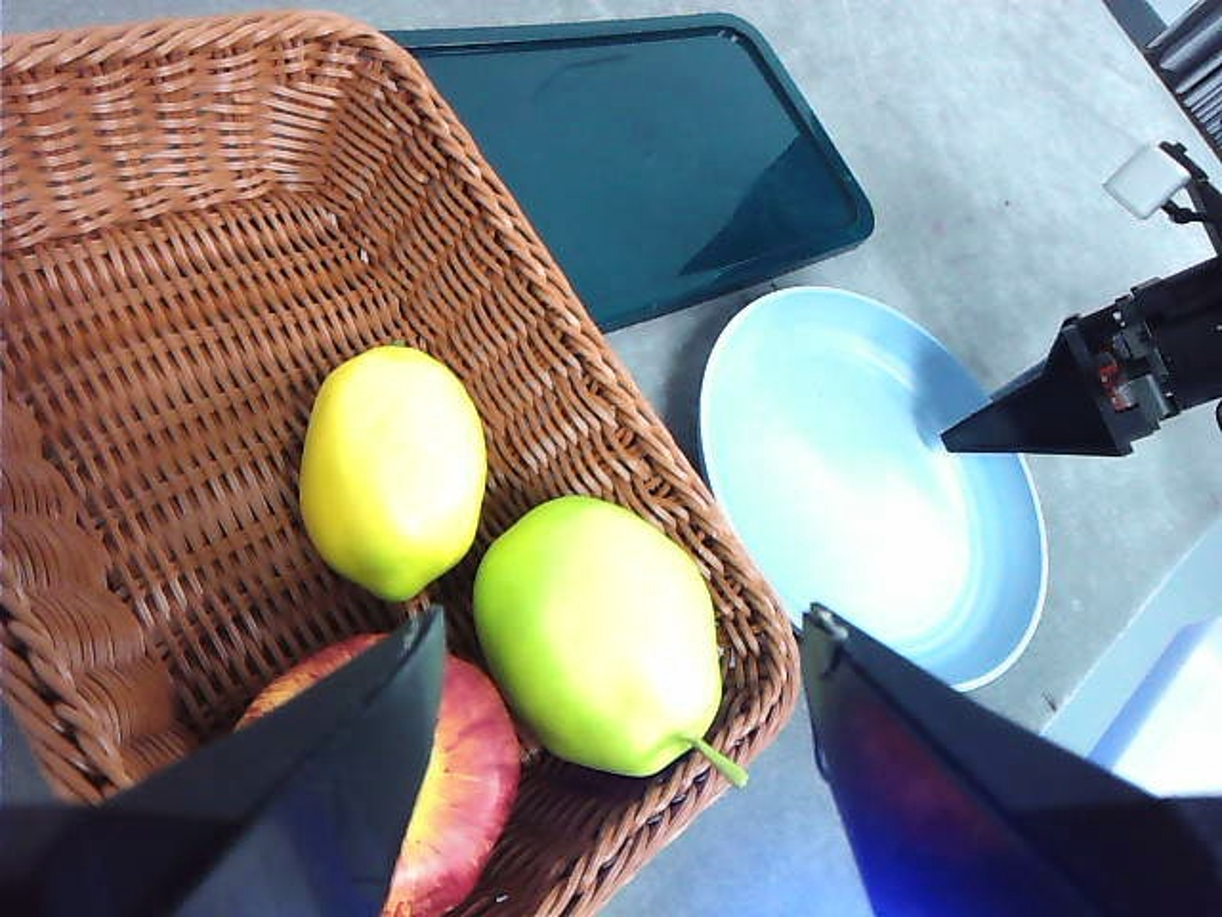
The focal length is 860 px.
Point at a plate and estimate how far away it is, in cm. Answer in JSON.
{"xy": [871, 480], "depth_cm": 42.7}
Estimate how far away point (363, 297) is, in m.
0.329
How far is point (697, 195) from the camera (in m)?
0.449
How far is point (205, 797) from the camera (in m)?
0.066
